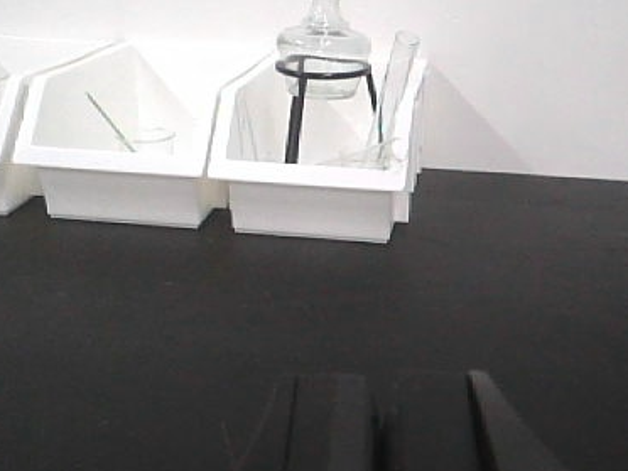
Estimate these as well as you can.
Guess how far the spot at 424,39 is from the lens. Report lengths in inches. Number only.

33

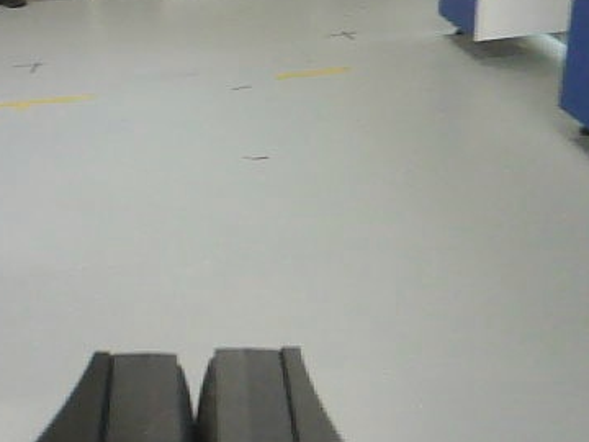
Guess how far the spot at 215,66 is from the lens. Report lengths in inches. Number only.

120

